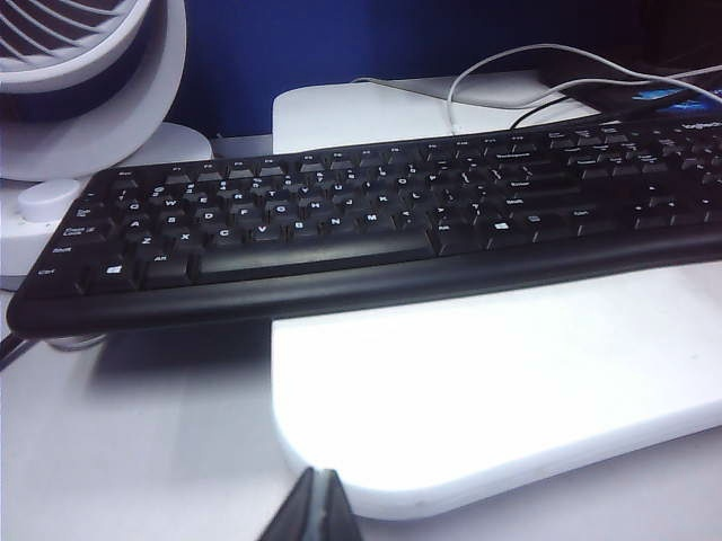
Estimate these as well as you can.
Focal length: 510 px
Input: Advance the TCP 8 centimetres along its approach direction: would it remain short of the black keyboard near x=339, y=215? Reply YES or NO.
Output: YES
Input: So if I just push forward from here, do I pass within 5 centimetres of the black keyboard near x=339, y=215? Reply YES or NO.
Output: YES
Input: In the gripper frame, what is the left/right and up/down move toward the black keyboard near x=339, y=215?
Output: left: 0.9 centimetres, then down: 2.6 centimetres
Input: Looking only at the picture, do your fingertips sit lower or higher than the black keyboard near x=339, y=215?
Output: lower
